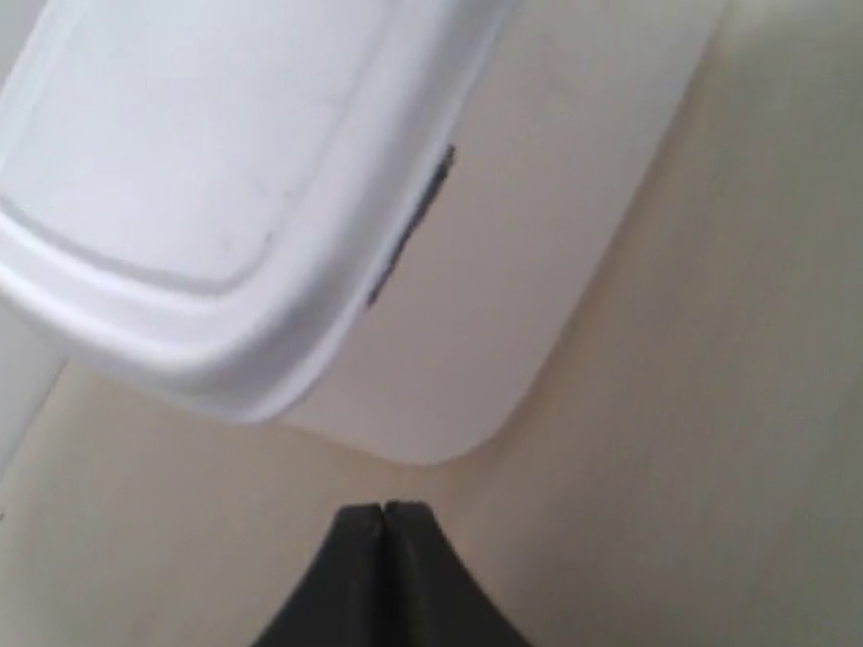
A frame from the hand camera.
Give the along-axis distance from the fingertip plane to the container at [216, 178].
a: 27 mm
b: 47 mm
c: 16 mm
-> a
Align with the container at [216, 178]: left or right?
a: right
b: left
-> b
